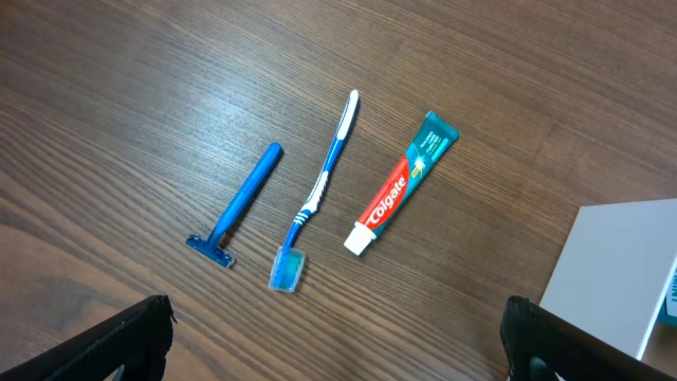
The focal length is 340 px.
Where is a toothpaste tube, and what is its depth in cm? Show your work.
Location: (436, 138)
Edge pixels: (347, 248), (445, 123)
Apparent span = √((445 − 347)² + (248 − 123)²) = 159 px
True span ≈ 14.2 cm
Distance = focal length × true span ÷ apparent span = 340 × 14.2 ÷ 159 = 30.4 cm
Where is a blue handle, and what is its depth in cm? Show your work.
Location: (261, 169)
Edge pixels: (209, 247), (279, 144)
Apparent span = √((279 − 209)² + (247 − 144)²) = 125 px
True span ≈ 10.5 cm
Distance = focal length × true span ÷ apparent span = 340 × 10.5 ÷ 125 = 28.6 cm
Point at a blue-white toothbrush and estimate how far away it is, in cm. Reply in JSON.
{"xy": [288, 265], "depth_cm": 28.5}
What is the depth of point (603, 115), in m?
0.327
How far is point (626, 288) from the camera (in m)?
0.227
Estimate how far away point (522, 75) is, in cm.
32.8
